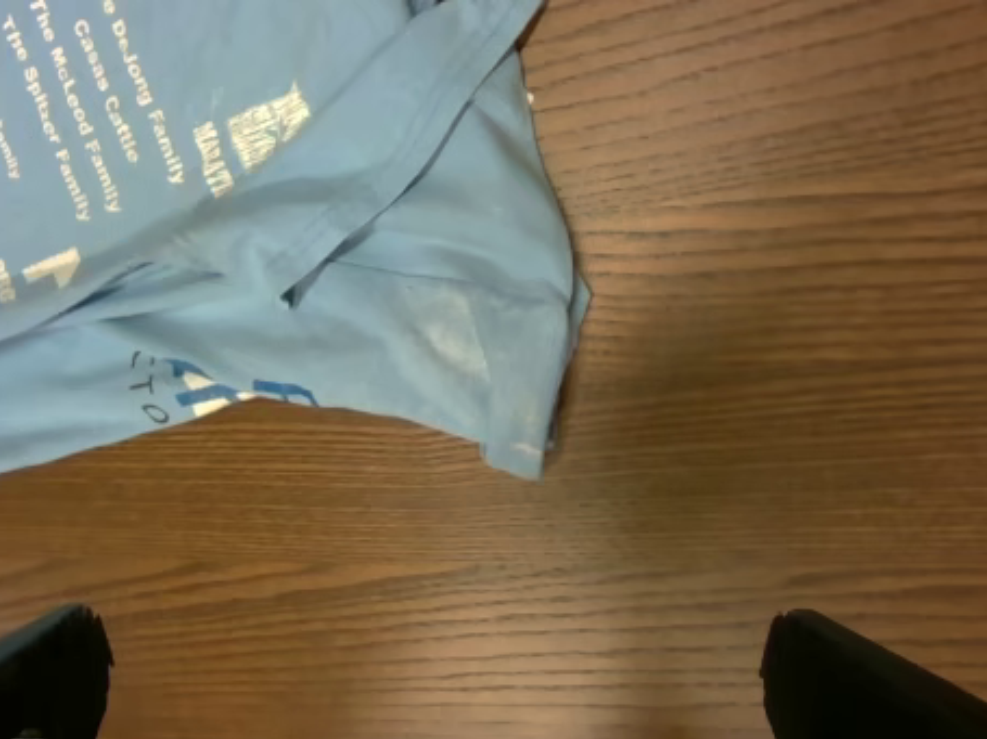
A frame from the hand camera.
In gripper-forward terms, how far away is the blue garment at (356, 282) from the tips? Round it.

About 26 centimeters along the axis.

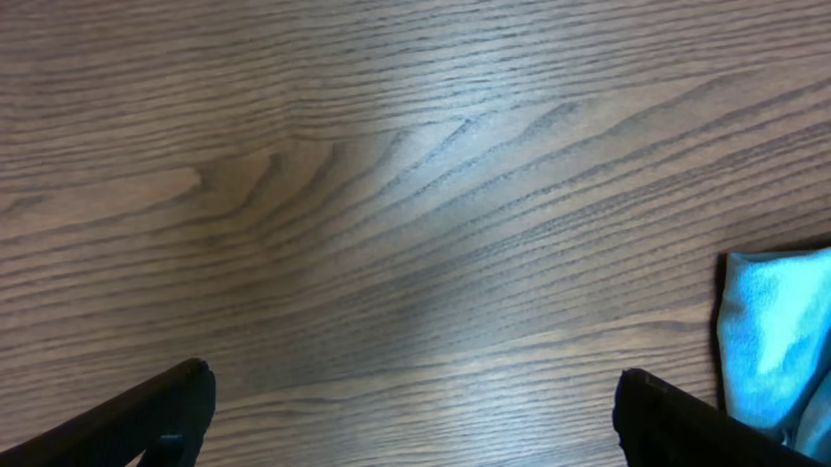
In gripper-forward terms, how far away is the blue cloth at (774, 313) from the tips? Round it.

About 11 centimeters along the axis.

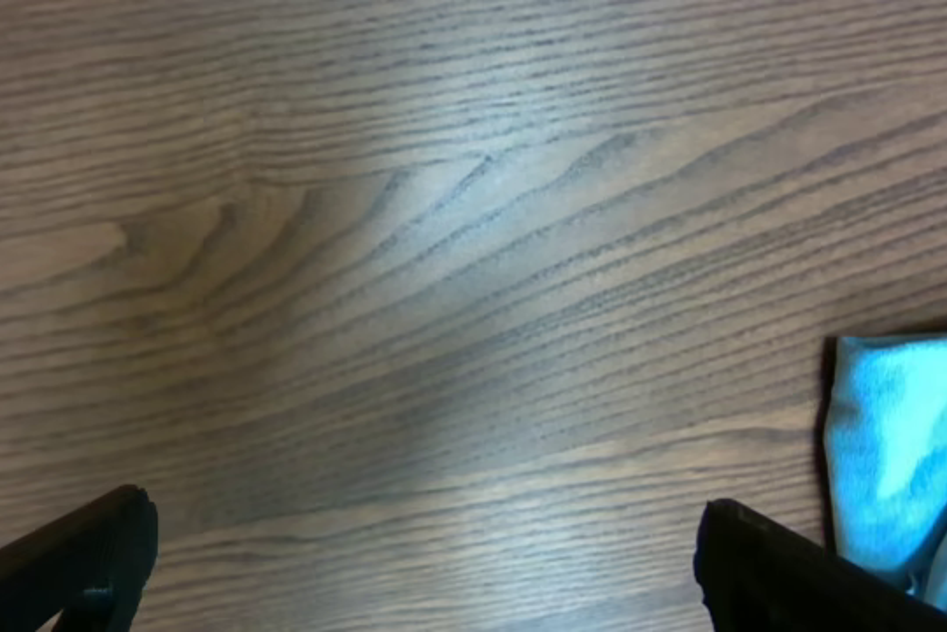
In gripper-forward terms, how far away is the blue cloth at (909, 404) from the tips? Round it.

About 11 centimeters along the axis.

